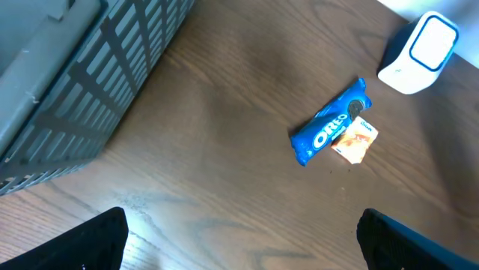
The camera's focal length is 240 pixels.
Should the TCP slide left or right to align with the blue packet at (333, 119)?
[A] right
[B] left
[A] right
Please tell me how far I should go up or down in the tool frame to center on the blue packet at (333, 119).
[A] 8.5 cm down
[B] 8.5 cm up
[A] 8.5 cm down
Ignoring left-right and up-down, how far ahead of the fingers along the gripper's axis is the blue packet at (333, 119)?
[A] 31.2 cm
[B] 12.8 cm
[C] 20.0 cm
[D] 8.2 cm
[A] 31.2 cm
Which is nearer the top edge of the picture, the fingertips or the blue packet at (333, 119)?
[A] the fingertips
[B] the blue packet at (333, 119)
[B] the blue packet at (333, 119)
